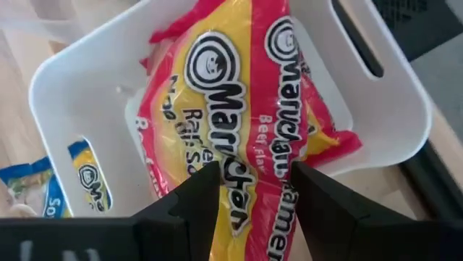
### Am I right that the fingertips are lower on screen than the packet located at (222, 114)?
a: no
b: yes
b

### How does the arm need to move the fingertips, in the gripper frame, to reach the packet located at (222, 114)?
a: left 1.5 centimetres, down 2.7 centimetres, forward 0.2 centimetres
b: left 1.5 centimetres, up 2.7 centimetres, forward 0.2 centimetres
b

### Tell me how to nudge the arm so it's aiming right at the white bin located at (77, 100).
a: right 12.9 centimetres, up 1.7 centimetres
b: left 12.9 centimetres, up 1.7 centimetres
b

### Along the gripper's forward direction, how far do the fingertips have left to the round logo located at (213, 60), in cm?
0.9 centimetres

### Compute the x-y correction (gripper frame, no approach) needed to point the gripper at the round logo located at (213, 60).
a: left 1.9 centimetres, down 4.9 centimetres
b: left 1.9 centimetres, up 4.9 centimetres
b

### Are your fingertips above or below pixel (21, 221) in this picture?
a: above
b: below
a

